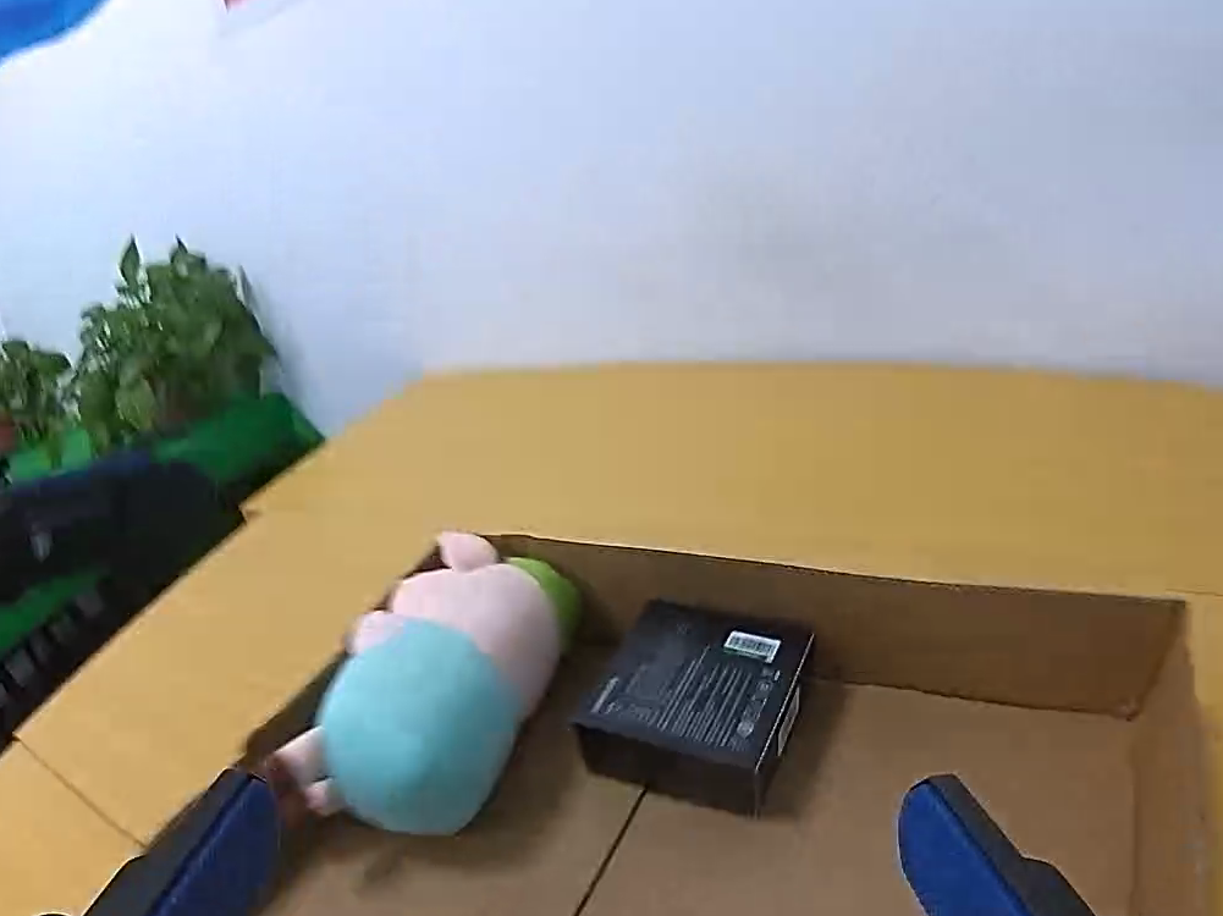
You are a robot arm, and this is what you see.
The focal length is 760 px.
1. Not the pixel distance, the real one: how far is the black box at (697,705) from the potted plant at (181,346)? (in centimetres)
116.5 cm
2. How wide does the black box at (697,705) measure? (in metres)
0.101 m
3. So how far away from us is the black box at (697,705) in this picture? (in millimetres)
367 mm
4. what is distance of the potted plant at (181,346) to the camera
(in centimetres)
112.7 cm
